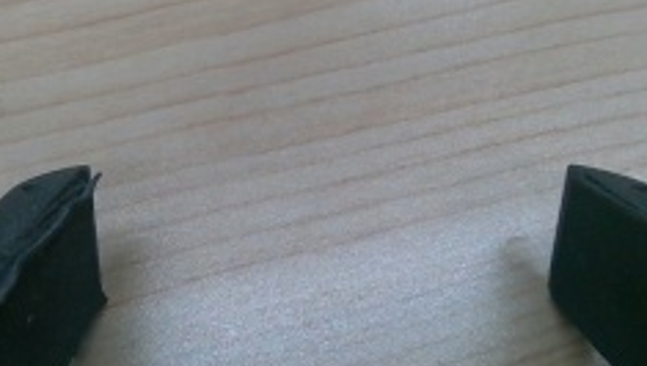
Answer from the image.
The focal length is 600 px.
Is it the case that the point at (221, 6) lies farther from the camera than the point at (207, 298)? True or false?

True

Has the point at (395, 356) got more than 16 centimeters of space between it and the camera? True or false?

False

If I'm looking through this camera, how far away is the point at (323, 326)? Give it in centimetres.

10

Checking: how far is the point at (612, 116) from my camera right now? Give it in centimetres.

13

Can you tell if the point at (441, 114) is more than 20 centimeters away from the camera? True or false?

False

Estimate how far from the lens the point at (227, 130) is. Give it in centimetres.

12

